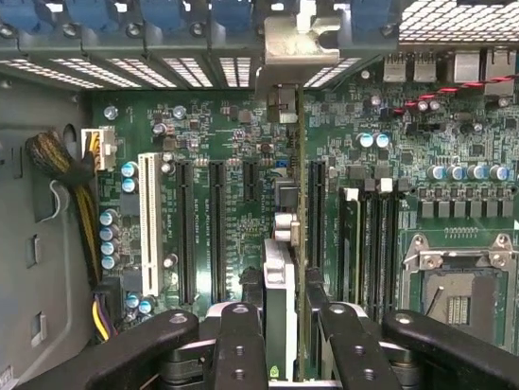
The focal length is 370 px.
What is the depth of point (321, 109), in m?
0.231
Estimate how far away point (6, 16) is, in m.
0.107
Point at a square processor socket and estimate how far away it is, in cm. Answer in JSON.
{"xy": [458, 292], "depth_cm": 24.1}
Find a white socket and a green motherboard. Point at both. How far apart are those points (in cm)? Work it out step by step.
White socket: at (151, 220), depth: about 22.0 cm
Green motherboard: at (233, 124), depth: about 23.0 cm
Gap in the image plane: about 7.5 cm
Depth gap = 23.0 - 22.0 = 1.0 cm
Total distance = sqrt(gap in the image plane^2 + depth gap^2) = sqrt(7.5^2 + 1.0^2) = 7.6 cm
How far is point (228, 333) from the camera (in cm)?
9.3
